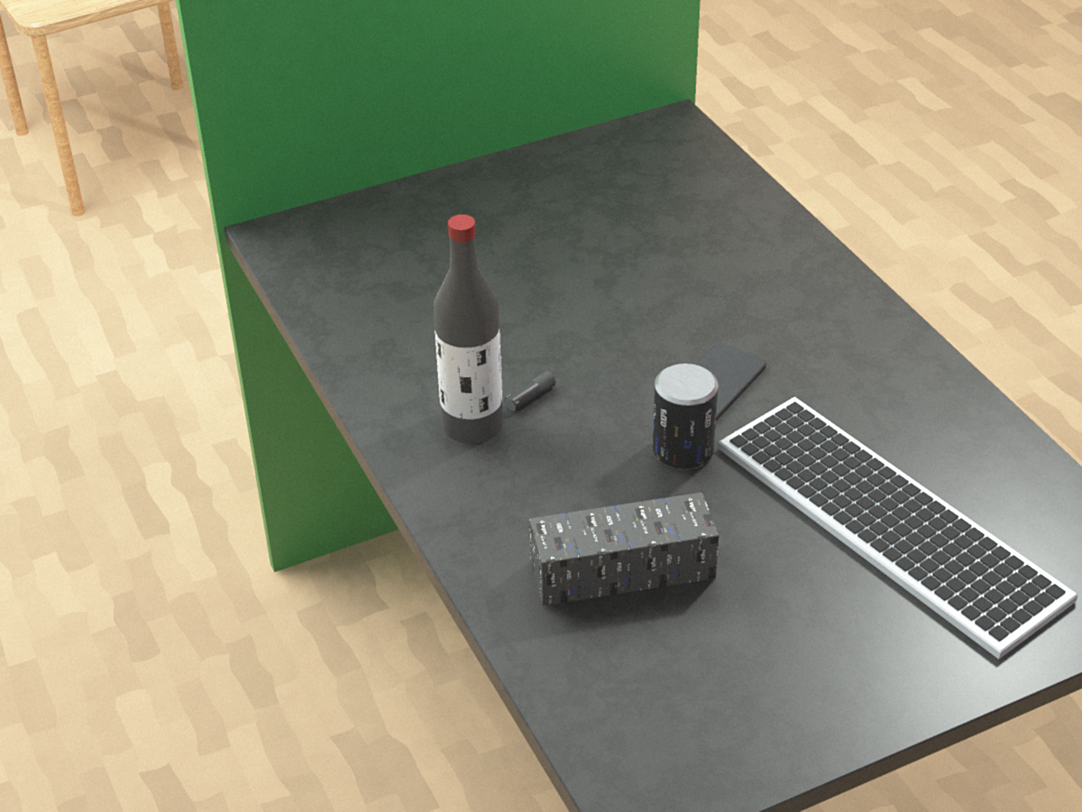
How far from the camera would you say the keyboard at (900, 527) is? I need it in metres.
1.98 metres

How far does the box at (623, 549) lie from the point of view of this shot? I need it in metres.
1.89 metres

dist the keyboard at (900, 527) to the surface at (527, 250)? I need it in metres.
0.71 metres

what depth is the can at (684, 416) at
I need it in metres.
2.03 metres

